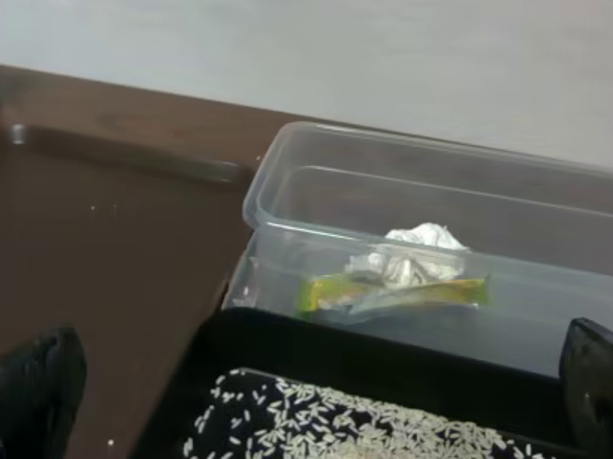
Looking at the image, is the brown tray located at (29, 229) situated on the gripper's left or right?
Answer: Left.
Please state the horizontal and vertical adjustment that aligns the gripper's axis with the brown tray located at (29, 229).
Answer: Left 22 cm, down 11 cm.
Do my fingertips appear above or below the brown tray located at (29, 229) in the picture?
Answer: Below.
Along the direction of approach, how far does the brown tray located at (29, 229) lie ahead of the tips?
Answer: 25 cm.
